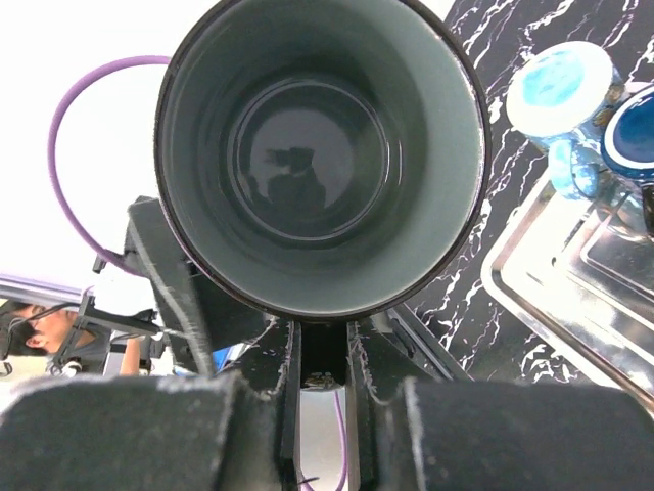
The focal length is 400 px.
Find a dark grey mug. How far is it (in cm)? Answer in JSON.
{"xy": [323, 130], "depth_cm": 14.2}
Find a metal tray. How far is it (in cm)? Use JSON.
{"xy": [566, 266], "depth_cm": 40.6}
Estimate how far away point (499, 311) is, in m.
0.456
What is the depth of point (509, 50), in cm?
55.9
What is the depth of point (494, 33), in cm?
59.5
